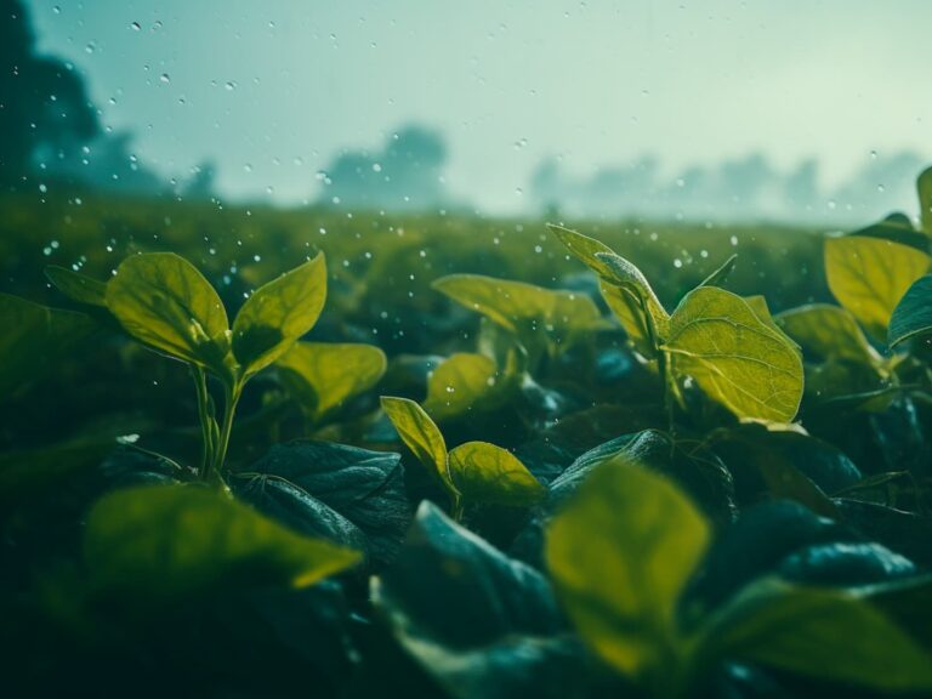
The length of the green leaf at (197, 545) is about 7 cm.
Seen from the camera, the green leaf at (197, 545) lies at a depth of 22 cm.
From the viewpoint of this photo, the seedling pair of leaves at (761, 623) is 19 cm away.
